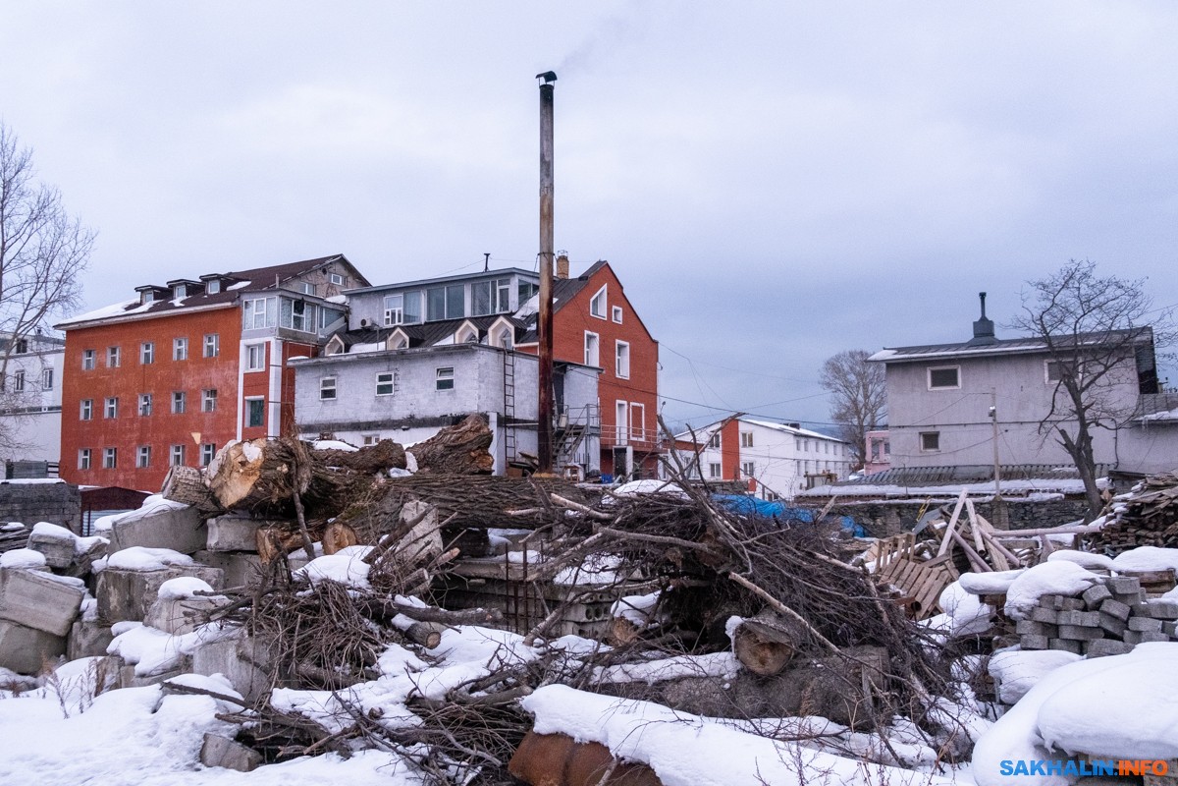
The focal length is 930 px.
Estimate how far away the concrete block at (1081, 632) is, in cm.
724.4
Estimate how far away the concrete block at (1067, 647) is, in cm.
731.6
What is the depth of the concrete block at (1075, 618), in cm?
720.3
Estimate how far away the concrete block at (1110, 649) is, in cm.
705.1
